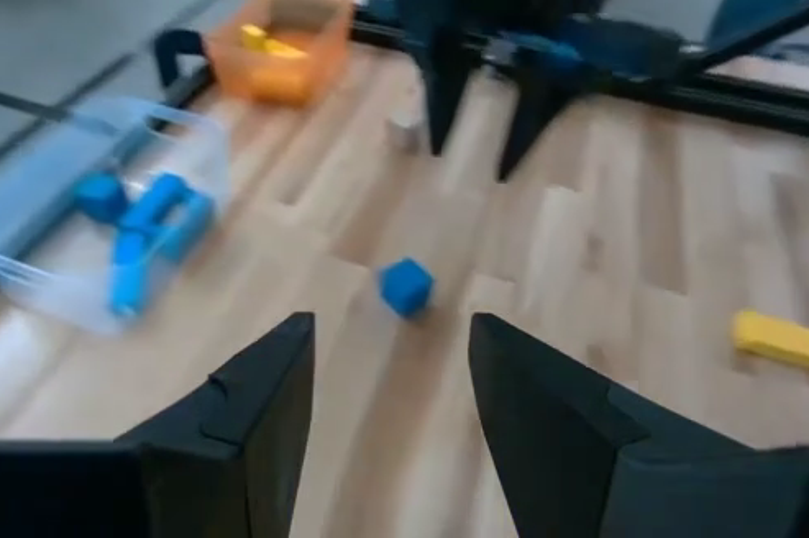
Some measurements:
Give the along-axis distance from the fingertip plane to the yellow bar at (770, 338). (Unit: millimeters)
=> 263 mm
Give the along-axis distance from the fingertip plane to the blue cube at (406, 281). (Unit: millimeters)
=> 288 mm
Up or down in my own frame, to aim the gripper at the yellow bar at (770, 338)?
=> Down
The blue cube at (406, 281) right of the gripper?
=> Yep
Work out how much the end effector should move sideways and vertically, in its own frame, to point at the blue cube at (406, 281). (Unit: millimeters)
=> Right 31 mm, down 112 mm
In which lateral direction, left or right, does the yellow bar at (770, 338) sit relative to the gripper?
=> Right
